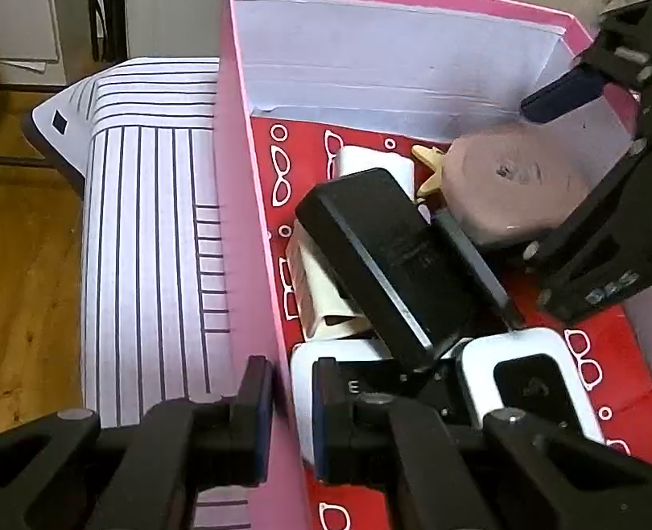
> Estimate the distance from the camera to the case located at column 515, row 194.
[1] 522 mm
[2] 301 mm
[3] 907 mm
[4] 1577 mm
2
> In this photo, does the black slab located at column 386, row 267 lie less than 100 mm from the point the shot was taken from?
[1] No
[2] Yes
1
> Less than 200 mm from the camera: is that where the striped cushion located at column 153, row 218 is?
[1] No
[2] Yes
1
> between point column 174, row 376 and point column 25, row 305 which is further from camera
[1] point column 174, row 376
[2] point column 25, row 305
2
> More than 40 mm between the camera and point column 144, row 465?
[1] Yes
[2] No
1
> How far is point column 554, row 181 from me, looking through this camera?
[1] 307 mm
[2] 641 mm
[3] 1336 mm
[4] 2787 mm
1
